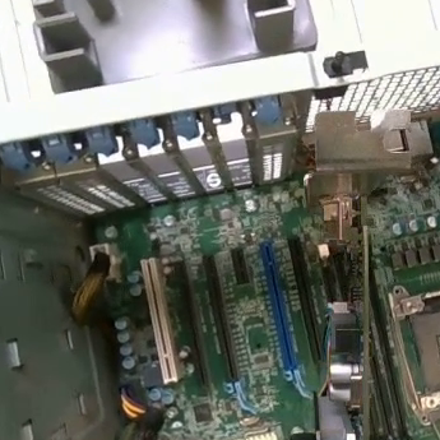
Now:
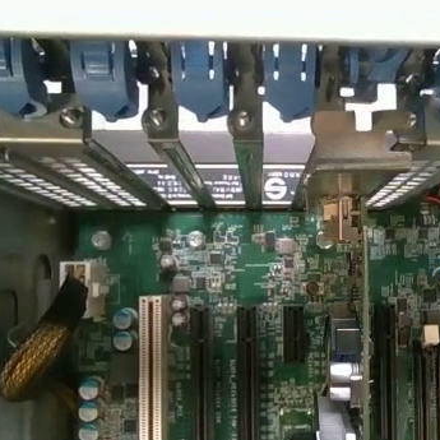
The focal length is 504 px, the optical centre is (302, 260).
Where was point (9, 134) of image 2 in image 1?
[62, 172]
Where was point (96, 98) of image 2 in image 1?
[98, 148]
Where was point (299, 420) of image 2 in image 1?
[255, 321]
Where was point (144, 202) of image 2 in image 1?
[134, 202]
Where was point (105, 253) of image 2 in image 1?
[115, 239]
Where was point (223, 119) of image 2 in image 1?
[160, 145]
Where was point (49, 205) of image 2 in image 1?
[76, 215]
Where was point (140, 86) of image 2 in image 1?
[118, 138]
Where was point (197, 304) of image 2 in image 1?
[177, 260]
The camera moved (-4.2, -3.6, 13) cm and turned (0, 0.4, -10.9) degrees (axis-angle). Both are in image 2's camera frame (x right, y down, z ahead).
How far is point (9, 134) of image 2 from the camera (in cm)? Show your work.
Match in image 1: (62, 172)
Lens distortion: small
Corrected for the turn = (62, 172) rotated by (0, -0.4, 10.9) degrees = (79, 127)
Parallax in x = 79 - 9 = 70 px
Pixels from centre = 79 - 302 = -223 px
Depth = (focal length * move right - pixels from centre * move ahead) / parallax = (504 * (-4.2) - (-223) * 13) / 70 = (-2116.8 - (-2899)) / 70 = 782.2 / 70 = 11.2 cm
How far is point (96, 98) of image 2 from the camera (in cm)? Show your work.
Match in image 1: (98, 148)
Lens distortion: small
Corrected for the turn = (98, 148) rotated by (0, -0.4, 10.9) degrees = (119, 111)
Parallax in x = 119 - 96 = 23 px
Pixels from centre = 119 - 302 = -183 px
Depth = (focal length * move right - pixels from centre * move ahead) / parallax = (504 * (-4.2) - (-183) * 13) / 23 = (-2116.8 - (-2379)) / 23 = 262.2 / 23 = 11.4 cm
